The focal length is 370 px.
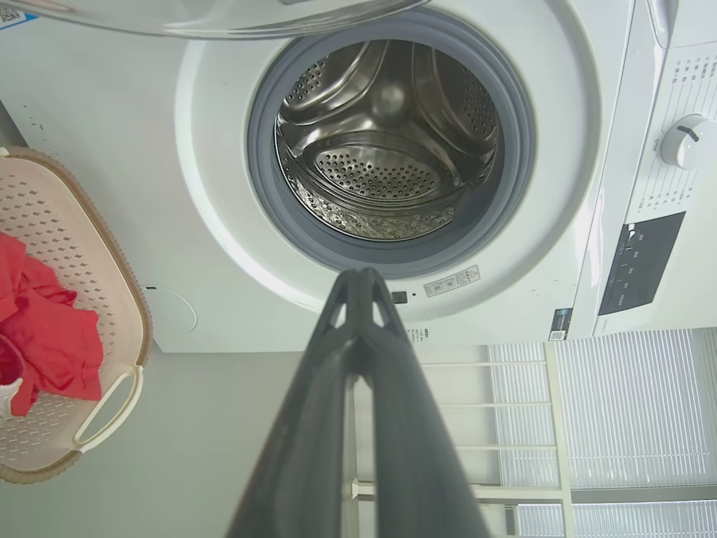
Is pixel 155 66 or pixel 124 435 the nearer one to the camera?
pixel 155 66

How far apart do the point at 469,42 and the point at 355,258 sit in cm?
30.4

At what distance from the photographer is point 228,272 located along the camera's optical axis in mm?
553

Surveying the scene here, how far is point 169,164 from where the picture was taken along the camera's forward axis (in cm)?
45.5

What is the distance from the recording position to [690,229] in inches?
18.13

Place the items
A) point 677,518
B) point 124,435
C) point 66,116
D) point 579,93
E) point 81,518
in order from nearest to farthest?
point 579,93 → point 66,116 → point 81,518 → point 124,435 → point 677,518

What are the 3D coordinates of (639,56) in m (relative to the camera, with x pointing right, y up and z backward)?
(0.274, 0.208, -0.337)

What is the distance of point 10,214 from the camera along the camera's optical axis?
1.365 ft

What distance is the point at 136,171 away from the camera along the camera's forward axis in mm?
468

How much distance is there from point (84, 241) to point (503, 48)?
0.527m

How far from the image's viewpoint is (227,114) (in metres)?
0.430

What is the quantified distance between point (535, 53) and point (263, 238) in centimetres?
39.9

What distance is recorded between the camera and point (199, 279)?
568mm

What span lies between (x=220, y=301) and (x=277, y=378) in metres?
0.715

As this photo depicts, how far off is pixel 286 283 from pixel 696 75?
1.815 feet

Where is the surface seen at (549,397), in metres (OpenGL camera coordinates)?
(1.094, -0.741, -2.098)

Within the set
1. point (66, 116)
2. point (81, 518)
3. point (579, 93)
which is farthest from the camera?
point (81, 518)

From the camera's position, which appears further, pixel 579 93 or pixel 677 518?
pixel 677 518

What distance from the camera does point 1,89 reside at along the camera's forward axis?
423 millimetres

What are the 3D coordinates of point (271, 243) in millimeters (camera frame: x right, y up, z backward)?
(-126, 36, -534)

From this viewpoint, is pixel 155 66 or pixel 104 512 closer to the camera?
pixel 155 66

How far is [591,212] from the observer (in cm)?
43.8

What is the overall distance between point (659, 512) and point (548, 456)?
2.297 feet
